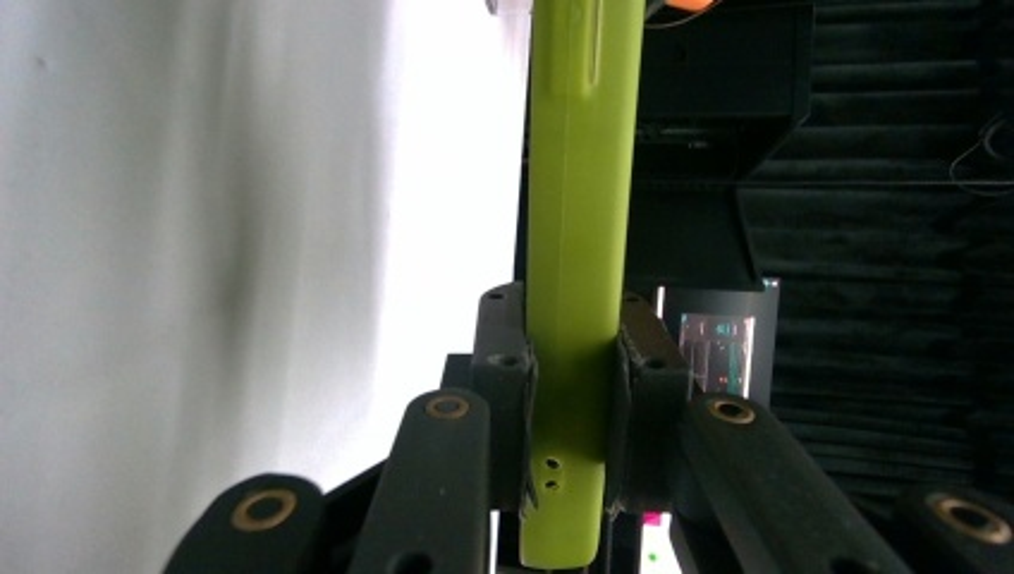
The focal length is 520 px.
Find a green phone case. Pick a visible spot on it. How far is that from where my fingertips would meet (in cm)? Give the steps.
Where the fingertips would meet: pixel (547, 317), depth ≈ 11.2 cm
Green phone case: pixel (587, 29), depth ≈ 6.9 cm
Forward = object depth − fingertip depth = 6.9 − 11.2 = -4.3 cm
Right of the fingertips ≈ 0.2 cm
Down from the fingertips ≈ -4.1 cm
Total distance = √(forward² + right² + down²) = √((-4.3)² + 0.2² + (-4.1)²) = 5.9 cm
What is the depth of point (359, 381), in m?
0.199
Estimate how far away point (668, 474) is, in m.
0.077
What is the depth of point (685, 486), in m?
0.071
